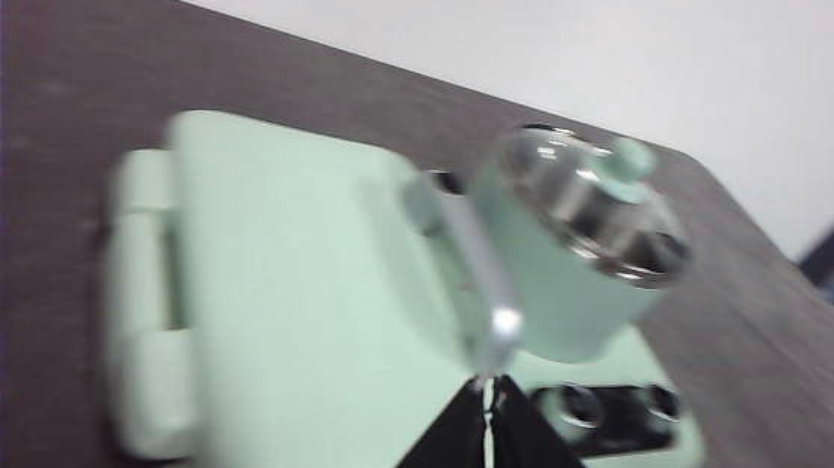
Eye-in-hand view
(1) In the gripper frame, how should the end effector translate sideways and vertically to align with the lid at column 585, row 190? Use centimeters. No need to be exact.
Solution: Right by 6 cm, then down by 6 cm
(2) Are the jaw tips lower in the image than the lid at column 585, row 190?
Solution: Yes
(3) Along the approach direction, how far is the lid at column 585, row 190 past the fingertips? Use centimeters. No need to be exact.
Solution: ~32 cm
